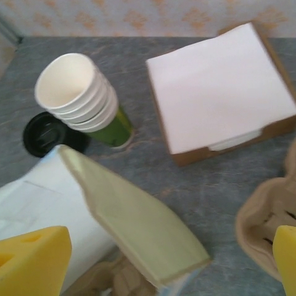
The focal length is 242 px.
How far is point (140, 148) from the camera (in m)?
0.450
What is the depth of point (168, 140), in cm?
38.2
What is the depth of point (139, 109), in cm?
48.6
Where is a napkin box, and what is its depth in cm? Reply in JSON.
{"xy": [221, 93], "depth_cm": 39.6}
